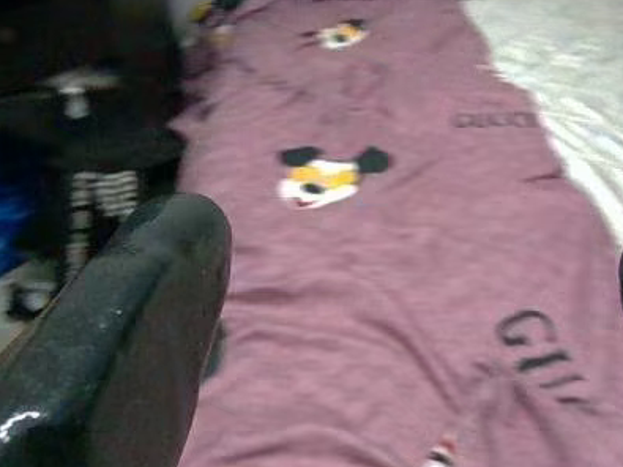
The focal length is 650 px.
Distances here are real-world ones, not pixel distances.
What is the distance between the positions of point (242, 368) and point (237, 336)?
34 mm

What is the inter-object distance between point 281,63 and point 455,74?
27.4 centimetres

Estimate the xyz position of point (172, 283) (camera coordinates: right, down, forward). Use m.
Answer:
(-0.016, 0.006, 0.077)

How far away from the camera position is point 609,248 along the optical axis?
54.6 cm

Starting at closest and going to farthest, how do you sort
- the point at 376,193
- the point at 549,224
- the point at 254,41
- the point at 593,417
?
1. the point at 593,417
2. the point at 549,224
3. the point at 376,193
4. the point at 254,41

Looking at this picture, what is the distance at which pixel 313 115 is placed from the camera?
84.5cm

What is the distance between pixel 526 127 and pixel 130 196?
2.105 feet

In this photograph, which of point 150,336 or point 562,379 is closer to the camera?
point 150,336

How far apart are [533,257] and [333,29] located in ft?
2.286

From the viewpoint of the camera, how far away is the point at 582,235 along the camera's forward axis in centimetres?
56.4

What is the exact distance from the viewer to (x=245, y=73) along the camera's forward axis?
97.9cm

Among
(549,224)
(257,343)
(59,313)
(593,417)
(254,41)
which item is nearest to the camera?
(59,313)

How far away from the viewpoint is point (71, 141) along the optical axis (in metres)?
1.102

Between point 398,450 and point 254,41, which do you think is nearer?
point 398,450

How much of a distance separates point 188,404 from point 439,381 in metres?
0.379

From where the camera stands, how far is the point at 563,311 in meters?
0.485

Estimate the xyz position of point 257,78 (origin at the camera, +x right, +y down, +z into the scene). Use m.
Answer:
(-0.078, -0.230, 0.953)

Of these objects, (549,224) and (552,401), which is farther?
(549,224)

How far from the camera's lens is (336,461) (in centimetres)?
40.0

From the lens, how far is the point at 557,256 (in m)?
0.543

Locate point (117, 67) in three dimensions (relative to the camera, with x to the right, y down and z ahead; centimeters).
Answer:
(-30.9, -26.9, 106.1)

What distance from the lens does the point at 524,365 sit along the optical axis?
1.466ft

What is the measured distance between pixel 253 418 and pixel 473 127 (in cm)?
47.8
